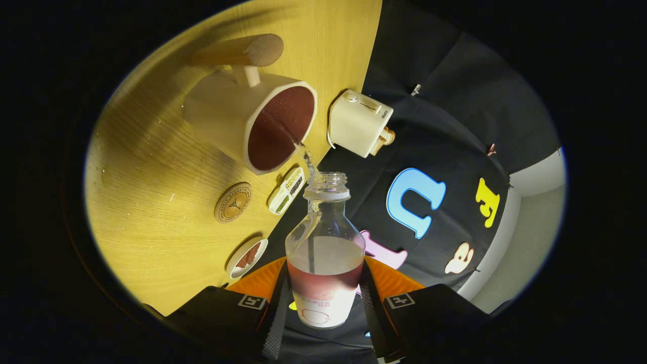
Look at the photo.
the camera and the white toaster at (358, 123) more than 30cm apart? yes
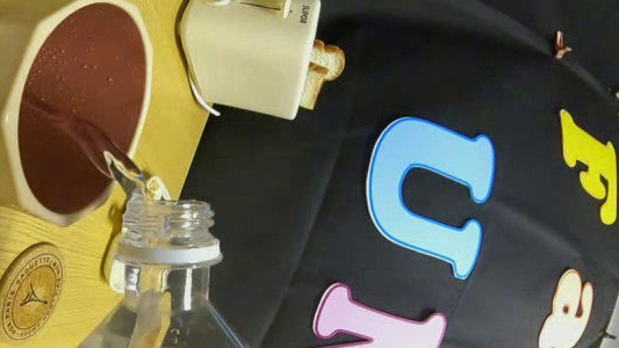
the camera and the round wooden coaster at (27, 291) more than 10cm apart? yes
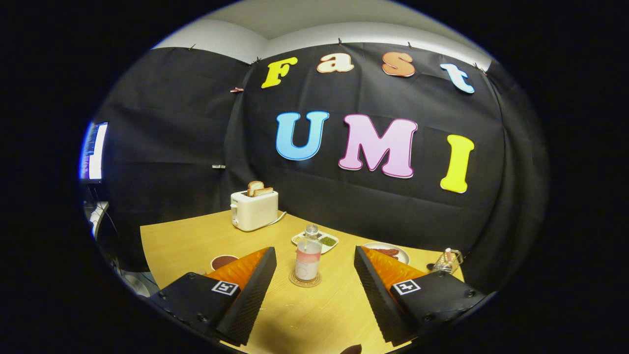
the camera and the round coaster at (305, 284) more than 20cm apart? yes
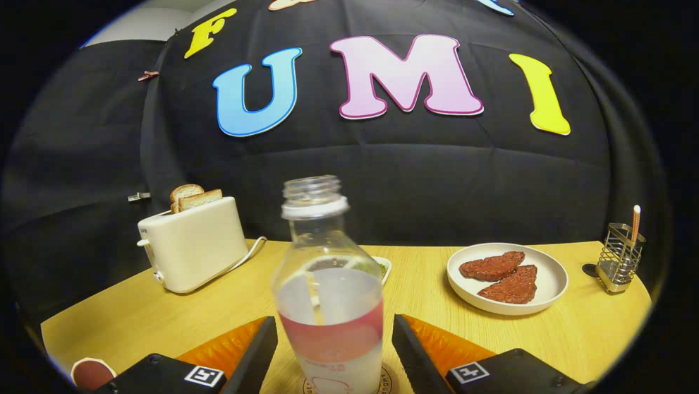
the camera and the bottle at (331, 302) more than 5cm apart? yes
